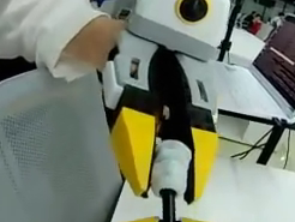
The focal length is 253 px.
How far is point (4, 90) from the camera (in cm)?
22.0
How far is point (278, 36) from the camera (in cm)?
74.1
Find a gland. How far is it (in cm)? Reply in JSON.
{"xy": [168, 168], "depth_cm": 12.5}
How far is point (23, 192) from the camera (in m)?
0.228
